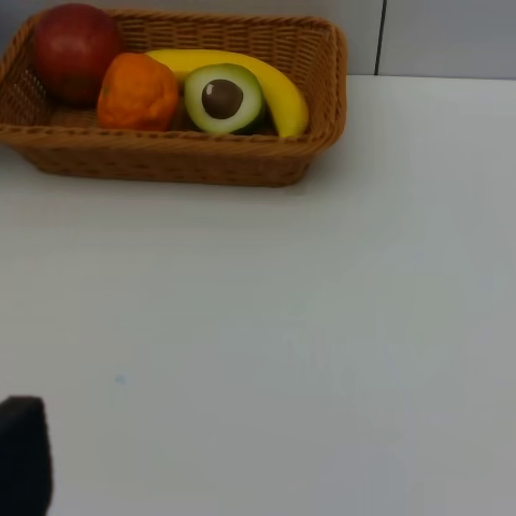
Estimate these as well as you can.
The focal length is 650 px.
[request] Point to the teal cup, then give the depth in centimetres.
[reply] Not found.
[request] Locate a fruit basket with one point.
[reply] (159, 161)
